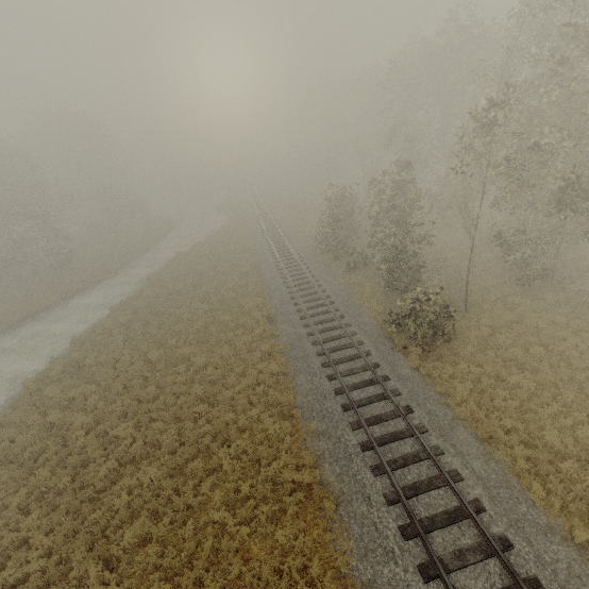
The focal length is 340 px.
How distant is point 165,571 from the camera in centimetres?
978

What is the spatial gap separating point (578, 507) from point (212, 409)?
13.5 m

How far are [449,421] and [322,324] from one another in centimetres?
886

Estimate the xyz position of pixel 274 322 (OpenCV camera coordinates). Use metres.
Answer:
(-1.19, 1.79, 21.33)

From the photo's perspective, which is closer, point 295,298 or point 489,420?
point 489,420

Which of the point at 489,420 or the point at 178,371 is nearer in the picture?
the point at 489,420

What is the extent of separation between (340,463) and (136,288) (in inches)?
1066

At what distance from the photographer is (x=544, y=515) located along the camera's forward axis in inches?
353

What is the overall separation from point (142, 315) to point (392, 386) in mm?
18889

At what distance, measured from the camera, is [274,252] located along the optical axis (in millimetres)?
32695

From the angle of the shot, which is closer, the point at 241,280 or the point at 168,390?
the point at 168,390

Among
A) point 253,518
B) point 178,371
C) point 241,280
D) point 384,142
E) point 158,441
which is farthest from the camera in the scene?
point 384,142

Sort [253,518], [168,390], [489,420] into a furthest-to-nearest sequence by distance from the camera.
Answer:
[168,390], [489,420], [253,518]

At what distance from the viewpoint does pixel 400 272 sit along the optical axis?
20295mm

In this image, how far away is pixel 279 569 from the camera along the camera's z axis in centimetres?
923

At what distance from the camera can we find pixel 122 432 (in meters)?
14.4

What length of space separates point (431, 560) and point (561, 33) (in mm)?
20651

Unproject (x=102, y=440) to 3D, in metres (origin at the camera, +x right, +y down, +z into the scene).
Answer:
(-8.26, 6.33, 14.85)

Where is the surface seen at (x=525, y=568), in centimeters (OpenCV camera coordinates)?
(559, 662, 781)

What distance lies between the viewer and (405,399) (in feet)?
43.7
